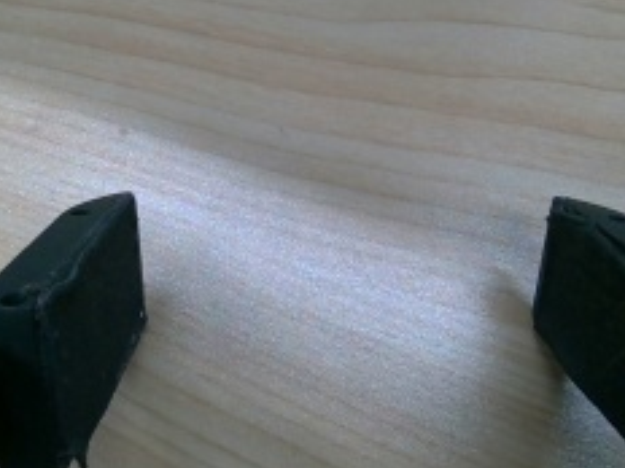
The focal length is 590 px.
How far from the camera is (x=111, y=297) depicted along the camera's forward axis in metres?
0.079

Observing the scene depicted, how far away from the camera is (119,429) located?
0.097 metres

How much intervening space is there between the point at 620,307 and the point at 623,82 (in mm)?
80

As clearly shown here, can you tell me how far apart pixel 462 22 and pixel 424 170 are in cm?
4.4

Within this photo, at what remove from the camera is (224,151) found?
0.398ft

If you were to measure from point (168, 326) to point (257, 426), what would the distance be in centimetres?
2.4

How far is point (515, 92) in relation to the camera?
0.131 m

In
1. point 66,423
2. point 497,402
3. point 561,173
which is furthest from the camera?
point 561,173

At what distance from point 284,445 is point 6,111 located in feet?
0.299

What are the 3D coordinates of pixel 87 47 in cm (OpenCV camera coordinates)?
(-5.2, -4.4, 13.3)

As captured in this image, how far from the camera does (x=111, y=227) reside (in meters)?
0.079

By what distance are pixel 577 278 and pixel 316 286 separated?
45 millimetres

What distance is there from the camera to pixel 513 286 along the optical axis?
0.111 meters

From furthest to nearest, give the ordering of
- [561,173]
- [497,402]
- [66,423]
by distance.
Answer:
[561,173] > [497,402] > [66,423]

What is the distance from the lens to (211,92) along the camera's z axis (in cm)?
12.8

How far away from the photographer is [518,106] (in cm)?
13.0

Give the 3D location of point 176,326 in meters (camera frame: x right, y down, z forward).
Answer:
(-0.025, 0.017, 0.105)

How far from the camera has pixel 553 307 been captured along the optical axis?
0.299 ft

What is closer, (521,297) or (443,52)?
(521,297)

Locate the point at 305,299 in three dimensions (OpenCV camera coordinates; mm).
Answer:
(-1, 12, 108)

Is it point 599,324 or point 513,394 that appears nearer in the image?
point 599,324
